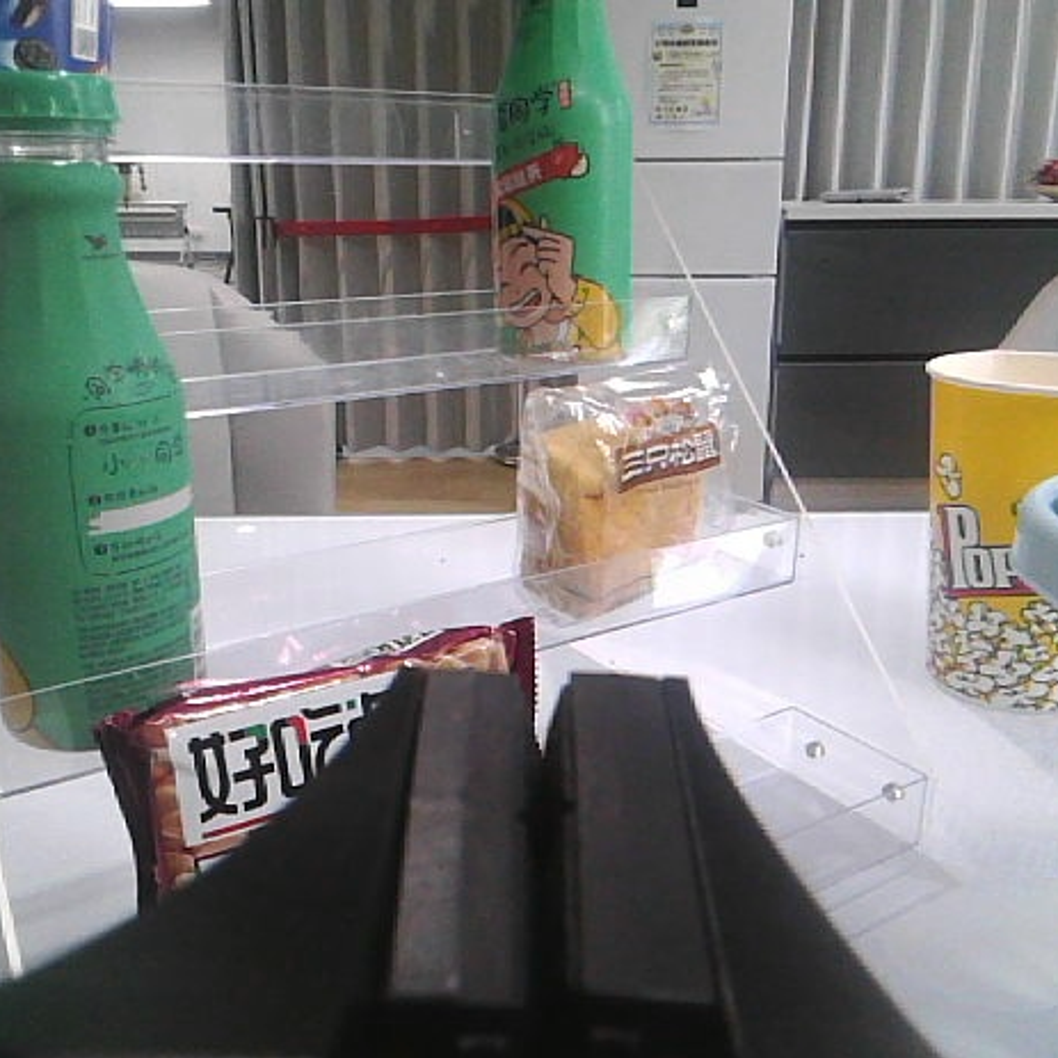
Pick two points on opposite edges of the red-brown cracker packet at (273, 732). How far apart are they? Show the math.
Real size ~ 12.2 cm
Opposite edges: (124, 815), (466, 626)
Size in the image = sqrt((466 - 124)**2 + (815 - 626)**2) = 391 px
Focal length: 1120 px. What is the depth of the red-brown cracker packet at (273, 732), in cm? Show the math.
Depth = focal length * real size / size in the image = 1120 * 12.2 / 391 = 34.9 cm
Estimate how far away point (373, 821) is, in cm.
8.6
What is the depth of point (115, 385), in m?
0.333
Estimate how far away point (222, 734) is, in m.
0.327
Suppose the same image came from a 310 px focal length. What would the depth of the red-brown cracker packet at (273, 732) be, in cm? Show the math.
Depth = focal length * real size / size in the image = 310 * 12.2 / 391 = 9.7 cm
